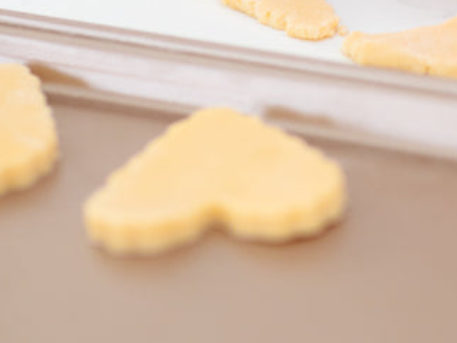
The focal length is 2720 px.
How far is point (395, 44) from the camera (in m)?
0.848
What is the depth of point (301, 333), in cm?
70.8
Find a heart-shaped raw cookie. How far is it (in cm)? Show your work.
Position in the image: (214, 188)
Edge pixels: (84, 205), (340, 171)
Size in pixels = √((340 − 84)² + (205 − 171)²) = 258 px
Real size ≈ 7.2 cm
Distance = focal length × real size ÷ size in pixels = 2720 × 7.2 ÷ 258 = 75.9 cm
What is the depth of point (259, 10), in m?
0.875
